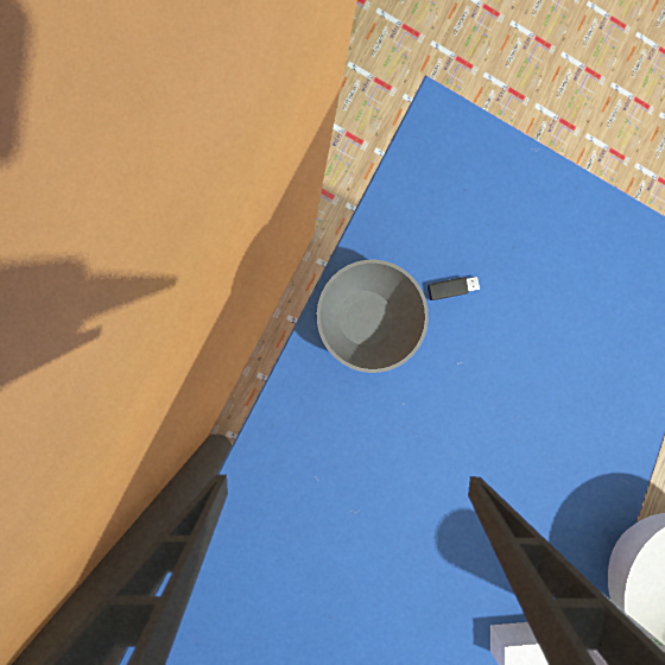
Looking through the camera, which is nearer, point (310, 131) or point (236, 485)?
point (236, 485)

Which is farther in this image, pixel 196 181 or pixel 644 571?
pixel 644 571

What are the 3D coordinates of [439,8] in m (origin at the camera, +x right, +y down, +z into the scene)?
(0.337, -1.016, 1.257)

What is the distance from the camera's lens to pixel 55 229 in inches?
5.45

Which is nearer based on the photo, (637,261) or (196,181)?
(196,181)

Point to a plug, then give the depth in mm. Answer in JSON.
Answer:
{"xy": [451, 287], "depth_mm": 381}

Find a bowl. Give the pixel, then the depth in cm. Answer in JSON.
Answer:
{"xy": [372, 316], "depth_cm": 37.8}

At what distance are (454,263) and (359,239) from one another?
96 millimetres

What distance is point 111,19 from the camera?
0.12 m

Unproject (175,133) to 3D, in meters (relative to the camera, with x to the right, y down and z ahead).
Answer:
(-0.071, -0.090, 0.181)

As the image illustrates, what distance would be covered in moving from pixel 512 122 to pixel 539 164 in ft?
3.53

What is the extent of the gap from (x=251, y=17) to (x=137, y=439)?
361 millimetres

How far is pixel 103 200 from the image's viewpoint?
0.16 meters

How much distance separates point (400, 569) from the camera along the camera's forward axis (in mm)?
383

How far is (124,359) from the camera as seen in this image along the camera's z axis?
10.13 inches

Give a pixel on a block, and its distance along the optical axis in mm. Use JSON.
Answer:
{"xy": [515, 645], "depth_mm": 365}

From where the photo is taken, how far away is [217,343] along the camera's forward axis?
56.1cm

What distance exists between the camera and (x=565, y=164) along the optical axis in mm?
402

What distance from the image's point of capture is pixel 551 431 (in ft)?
1.31

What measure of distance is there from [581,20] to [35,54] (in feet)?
5.79
